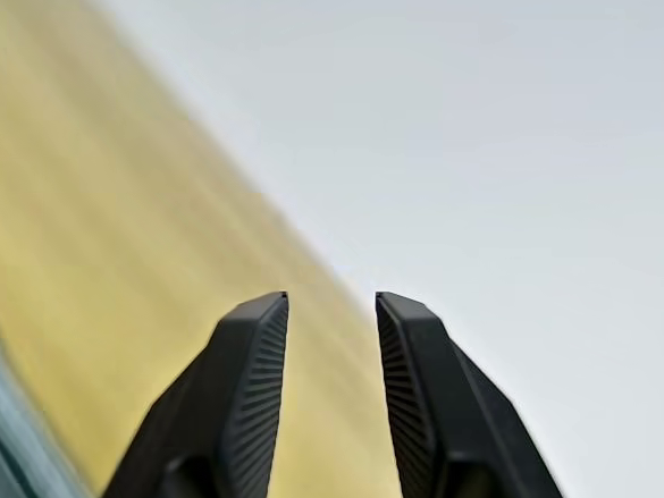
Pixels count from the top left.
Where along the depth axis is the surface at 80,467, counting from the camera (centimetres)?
18.0 cm
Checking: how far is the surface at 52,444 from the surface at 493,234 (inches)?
22.1 in
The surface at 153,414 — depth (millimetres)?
59 mm
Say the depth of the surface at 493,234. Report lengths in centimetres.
54.7 cm
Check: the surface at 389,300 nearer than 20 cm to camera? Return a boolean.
true
